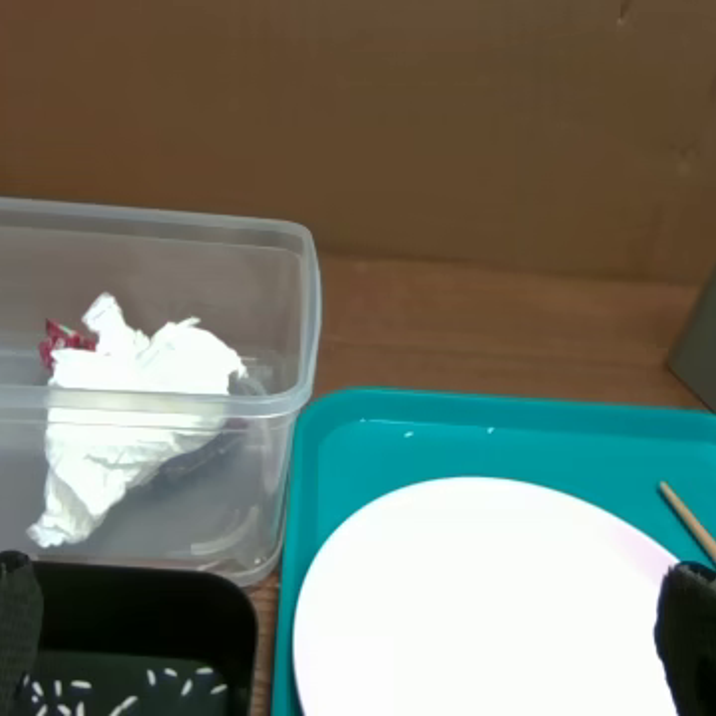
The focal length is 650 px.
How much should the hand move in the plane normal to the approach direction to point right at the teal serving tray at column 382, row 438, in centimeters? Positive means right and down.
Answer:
[1.9, 13.9]
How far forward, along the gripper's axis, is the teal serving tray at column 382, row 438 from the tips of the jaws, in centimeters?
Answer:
25.4
